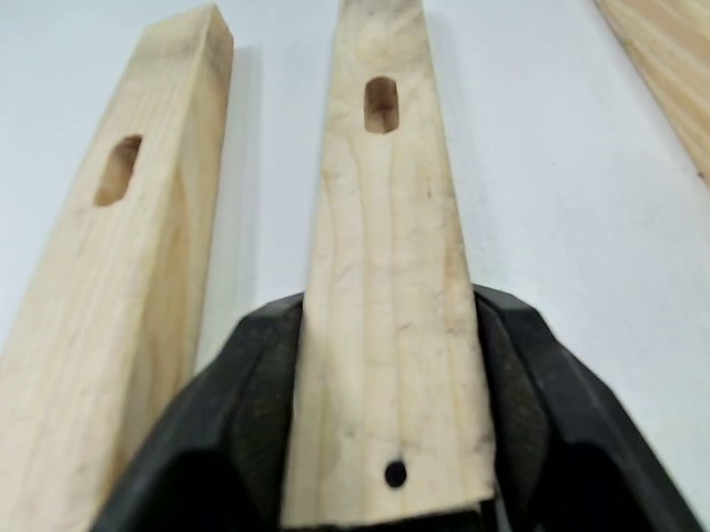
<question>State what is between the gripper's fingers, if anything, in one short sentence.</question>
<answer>The gripper's fingers are around a pale wooden piece with a slot and a small dark round hole.</answer>
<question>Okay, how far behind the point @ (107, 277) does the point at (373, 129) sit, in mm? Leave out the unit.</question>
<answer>22</answer>
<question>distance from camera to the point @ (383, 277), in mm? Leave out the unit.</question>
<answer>83</answer>
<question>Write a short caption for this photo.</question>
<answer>Slotted wooden pieces on a white surface</answer>
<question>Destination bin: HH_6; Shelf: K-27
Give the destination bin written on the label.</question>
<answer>HH_6</answer>
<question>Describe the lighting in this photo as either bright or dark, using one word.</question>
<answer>Bright</answer>
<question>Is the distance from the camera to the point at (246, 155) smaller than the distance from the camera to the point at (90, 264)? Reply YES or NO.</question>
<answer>NO</answer>
